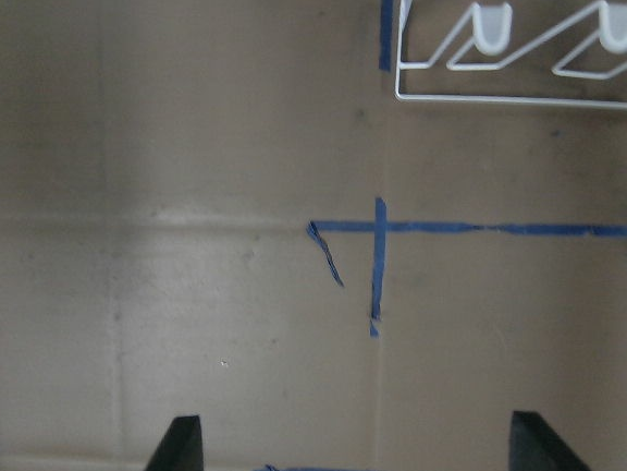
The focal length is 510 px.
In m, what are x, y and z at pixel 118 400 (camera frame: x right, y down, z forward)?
(-0.190, 0.161, 0.491)

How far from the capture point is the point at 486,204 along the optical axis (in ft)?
1.444

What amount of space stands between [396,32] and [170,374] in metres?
0.372

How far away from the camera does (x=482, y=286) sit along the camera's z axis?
448mm

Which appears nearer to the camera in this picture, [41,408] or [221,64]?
[221,64]

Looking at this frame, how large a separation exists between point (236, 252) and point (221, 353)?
98mm

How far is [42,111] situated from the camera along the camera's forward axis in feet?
1.525

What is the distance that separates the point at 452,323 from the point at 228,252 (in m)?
0.213

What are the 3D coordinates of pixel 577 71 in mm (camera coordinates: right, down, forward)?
(219, -136, 420)

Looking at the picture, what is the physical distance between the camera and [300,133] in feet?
1.467

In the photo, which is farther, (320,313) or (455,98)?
(320,313)

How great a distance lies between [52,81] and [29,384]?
11.49 inches

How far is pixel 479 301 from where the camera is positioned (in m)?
0.450

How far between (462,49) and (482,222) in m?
0.146

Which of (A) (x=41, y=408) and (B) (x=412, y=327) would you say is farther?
(A) (x=41, y=408)

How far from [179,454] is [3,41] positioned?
0.479 metres

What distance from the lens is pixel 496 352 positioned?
1.489 ft

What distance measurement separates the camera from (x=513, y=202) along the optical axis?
438 mm

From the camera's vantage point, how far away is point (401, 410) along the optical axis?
468mm

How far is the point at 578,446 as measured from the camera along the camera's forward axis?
45.7 cm

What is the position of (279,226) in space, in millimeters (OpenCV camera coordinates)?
(-31, -8, 458)
